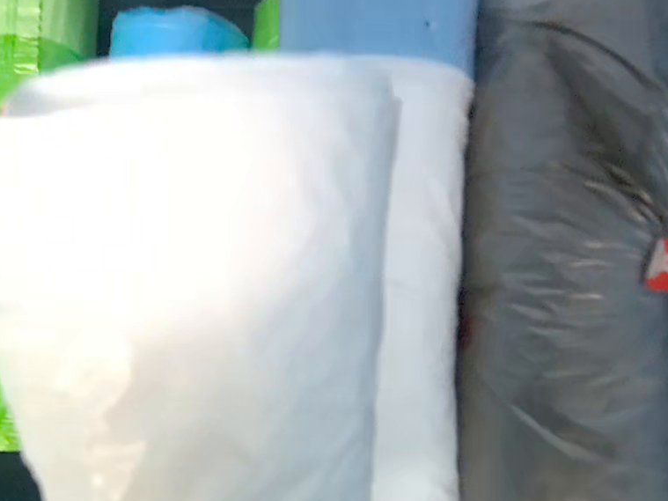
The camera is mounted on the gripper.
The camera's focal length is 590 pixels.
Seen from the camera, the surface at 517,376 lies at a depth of 13.8cm.
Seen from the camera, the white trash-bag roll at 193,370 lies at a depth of 5.4cm.
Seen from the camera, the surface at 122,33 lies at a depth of 17.3cm.
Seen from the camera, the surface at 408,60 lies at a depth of 13.9cm.
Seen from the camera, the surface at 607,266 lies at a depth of 13.7cm.
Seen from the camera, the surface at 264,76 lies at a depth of 5.5cm.
